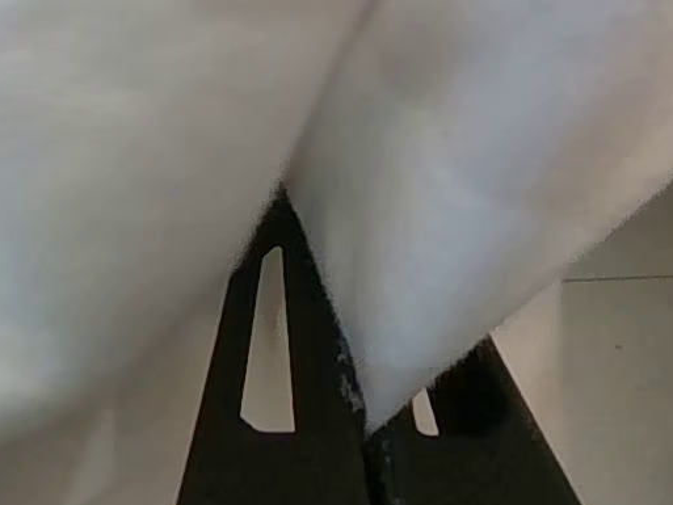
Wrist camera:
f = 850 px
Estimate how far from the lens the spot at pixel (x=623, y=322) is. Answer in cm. 67.9 centimetres.
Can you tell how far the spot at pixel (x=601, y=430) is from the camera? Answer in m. 0.684 metres.
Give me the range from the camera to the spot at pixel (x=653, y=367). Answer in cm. 67.9 centimetres.
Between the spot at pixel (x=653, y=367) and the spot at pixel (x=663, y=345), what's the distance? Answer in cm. 1.9 centimetres.
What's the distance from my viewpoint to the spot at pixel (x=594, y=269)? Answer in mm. 678 millimetres.
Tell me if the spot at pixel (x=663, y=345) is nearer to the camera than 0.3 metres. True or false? False.
